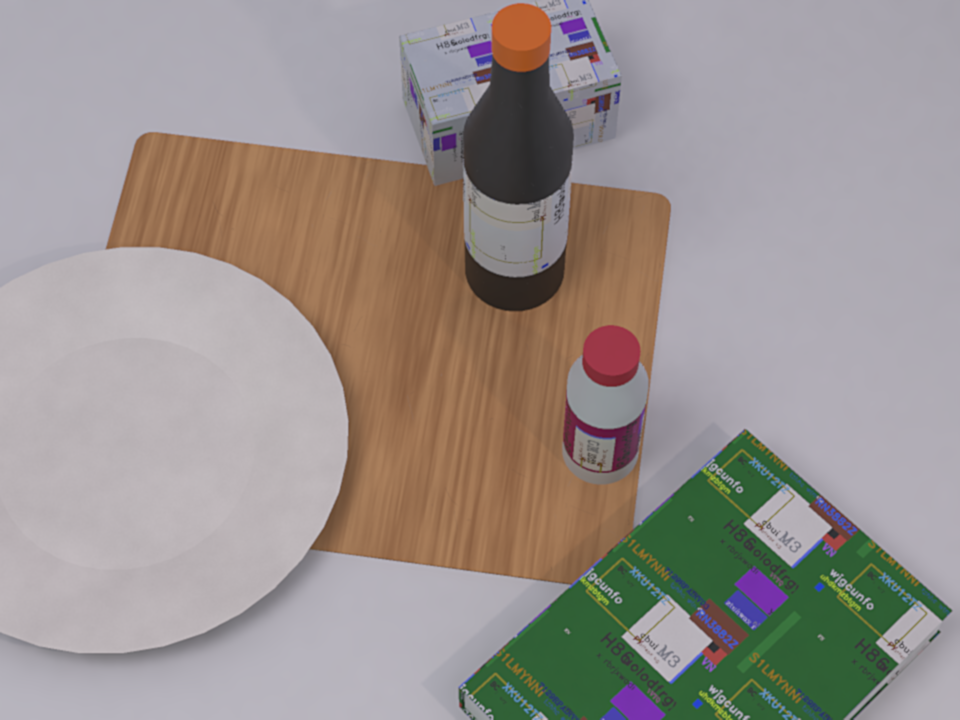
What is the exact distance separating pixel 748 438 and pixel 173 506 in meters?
0.323

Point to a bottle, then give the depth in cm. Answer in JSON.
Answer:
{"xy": [517, 170], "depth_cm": 106.9}

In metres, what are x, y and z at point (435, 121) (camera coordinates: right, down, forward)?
(-0.026, -0.140, 1.180)

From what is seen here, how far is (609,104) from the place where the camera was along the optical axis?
4.000 feet

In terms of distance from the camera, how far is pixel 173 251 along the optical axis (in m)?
1.193

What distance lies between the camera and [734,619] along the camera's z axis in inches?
42.02

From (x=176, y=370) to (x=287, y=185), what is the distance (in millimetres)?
144

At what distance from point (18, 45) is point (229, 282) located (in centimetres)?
24.1

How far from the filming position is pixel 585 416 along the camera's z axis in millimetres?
1074

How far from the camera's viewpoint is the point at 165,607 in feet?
3.575

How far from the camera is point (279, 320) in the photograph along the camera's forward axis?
117.3 centimetres

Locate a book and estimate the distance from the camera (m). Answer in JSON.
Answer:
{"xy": [720, 613], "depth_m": 1.069}

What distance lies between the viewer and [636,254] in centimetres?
121.3

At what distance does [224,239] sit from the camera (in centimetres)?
121.9

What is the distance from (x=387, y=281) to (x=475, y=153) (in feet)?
0.502

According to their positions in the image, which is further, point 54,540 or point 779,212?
point 779,212

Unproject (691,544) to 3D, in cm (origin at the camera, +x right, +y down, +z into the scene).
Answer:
(11.4, 10.0, 108.8)

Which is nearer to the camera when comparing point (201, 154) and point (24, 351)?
point (24, 351)

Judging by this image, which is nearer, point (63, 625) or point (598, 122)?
point (63, 625)
